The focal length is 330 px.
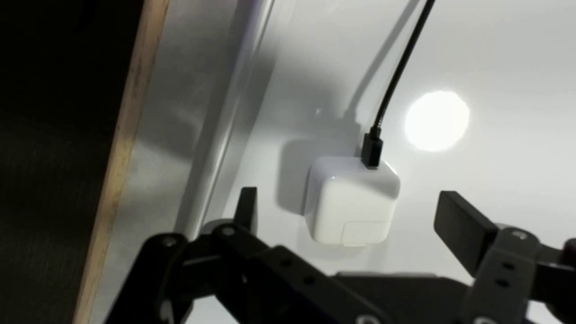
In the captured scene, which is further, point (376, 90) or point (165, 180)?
point (165, 180)

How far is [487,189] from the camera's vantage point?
212mm

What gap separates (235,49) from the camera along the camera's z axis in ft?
0.565

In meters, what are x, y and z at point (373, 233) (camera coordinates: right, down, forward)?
(0.046, 0.039, 0.182)

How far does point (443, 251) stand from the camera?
9.02 inches

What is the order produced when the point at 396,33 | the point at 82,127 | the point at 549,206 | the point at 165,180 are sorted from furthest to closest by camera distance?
the point at 82,127
the point at 549,206
the point at 165,180
the point at 396,33

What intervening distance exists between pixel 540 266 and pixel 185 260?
0.118 meters

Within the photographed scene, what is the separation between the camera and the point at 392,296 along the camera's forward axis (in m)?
0.088

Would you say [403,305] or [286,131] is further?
[286,131]

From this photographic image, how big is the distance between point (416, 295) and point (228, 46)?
0.472 feet

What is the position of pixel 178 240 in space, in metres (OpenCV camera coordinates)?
(-0.036, 0.025, 0.108)

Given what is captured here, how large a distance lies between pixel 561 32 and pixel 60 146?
1.123 metres

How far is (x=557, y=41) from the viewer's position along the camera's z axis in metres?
0.177

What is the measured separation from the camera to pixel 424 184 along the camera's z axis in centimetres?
20.5

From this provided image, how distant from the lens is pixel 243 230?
0.116 meters

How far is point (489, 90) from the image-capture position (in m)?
0.184

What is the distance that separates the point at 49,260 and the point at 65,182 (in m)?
0.304

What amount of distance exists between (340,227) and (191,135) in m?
0.098

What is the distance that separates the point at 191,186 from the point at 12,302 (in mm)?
1383

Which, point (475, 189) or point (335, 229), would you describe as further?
point (475, 189)

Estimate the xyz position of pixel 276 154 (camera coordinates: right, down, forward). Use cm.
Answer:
(-0.8, -0.5, 18.8)

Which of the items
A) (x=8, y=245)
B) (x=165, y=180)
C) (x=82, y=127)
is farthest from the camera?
(x=8, y=245)

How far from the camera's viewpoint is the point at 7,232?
1.039 m
